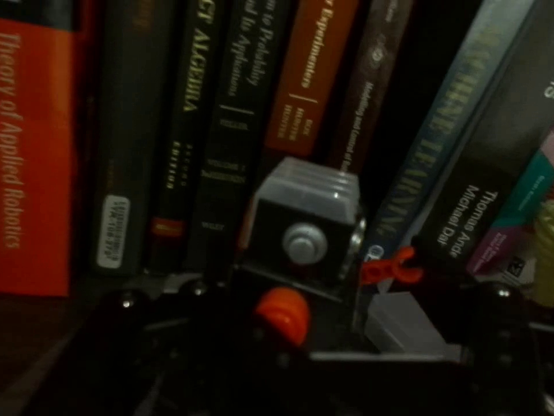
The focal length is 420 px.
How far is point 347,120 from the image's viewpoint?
25.2 centimetres

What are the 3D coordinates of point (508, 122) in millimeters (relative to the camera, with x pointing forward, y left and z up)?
(234, -121, 45)

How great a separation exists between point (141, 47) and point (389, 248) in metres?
0.184

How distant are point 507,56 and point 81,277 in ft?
0.832

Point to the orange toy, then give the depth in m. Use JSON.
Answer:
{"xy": [283, 314], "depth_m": 0.115}

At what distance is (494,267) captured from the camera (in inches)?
11.39

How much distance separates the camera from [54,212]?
19.6cm

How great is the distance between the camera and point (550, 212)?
0.653ft

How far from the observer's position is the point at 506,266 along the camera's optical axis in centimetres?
29.5

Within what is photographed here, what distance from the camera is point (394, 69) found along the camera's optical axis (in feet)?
0.796

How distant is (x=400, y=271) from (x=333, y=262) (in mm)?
44

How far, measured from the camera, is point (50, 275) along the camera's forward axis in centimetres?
20.7

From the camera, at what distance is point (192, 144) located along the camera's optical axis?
22.4 cm

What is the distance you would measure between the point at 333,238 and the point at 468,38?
0.530 feet

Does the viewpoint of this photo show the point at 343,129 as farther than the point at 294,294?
Yes

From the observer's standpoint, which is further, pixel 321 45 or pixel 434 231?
pixel 434 231

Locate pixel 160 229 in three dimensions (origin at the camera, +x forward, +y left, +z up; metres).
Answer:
(0.241, 0.068, -0.013)

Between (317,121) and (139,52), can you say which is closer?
(139,52)
